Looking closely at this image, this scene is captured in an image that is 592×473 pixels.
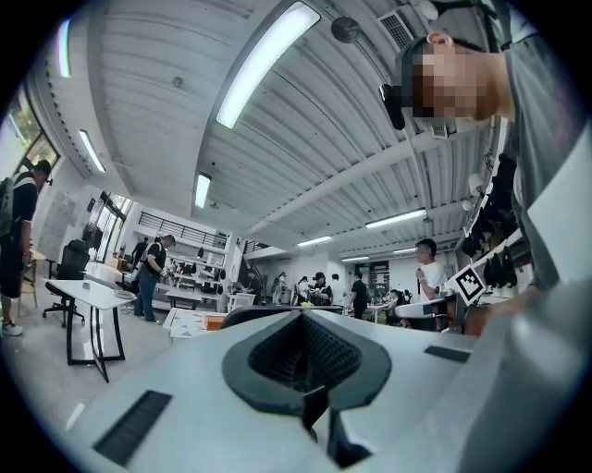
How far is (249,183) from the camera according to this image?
2.46 meters

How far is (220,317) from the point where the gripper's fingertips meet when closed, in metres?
1.28

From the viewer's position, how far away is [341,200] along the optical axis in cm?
270.0

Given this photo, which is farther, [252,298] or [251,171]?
[252,298]

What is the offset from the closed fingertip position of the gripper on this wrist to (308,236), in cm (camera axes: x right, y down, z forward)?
(32.7, -8.6, 464.6)

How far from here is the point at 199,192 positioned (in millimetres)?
2108

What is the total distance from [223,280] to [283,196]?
286.5cm

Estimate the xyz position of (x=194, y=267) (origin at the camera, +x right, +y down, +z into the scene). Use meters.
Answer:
(-2.682, 0.764, 3.075)

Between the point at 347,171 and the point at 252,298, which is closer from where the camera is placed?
the point at 347,171

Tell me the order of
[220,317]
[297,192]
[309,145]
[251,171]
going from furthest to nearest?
1. [297,192]
2. [251,171]
3. [309,145]
4. [220,317]

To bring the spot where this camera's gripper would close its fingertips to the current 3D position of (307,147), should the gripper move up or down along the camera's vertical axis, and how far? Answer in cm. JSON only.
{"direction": "up", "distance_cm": 127.3}

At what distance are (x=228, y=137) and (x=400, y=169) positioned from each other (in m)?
2.53

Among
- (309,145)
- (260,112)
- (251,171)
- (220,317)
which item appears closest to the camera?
(220,317)

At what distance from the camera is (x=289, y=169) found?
2089mm

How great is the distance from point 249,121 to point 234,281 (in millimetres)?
6040

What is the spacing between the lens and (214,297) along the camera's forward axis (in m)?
3.31

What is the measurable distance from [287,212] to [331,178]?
123.5 centimetres

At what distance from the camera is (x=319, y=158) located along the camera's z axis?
6.015ft

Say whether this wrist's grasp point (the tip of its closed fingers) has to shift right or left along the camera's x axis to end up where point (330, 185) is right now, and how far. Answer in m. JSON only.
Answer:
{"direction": "right", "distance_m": 0.503}

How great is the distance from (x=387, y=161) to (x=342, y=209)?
5.092 ft

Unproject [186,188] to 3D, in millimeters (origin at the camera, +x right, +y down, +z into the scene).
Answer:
(-2577, -1129, 2597)

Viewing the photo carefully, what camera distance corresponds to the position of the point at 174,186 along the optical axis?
2.49 metres

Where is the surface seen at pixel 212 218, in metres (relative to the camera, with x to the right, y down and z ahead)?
(-2.791, -0.631, 4.068)

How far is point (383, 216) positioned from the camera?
303.7 centimetres

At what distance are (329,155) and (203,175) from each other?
1.87 m

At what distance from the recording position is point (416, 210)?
196.8 cm

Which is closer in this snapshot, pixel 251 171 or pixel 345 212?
pixel 251 171
